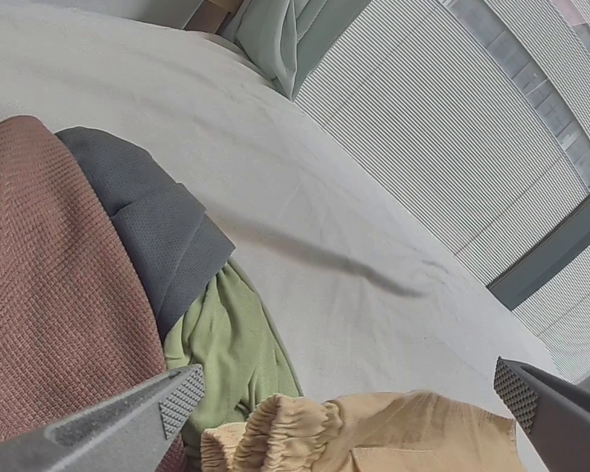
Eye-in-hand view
How far is the spot at [493, 173] from the spot at [340, 7], in inches?
Answer:
32.4 inches
What's the distance to the spot at [493, 264] from the camera position, in inches?
Answer:
47.7 inches
Give me the depth of the spot at [298, 58]. Give it in inches.
Answer:
35.9 inches
Can you tell if the spot at [249, 39] is closer to the camera than the spot at [557, 355]?
Answer:
yes
the spot at [115, 348] vs the spot at [493, 173], which is further away
Answer:
the spot at [493, 173]
Range to the spot at [340, 7], in inches?
Answer:
31.5 inches
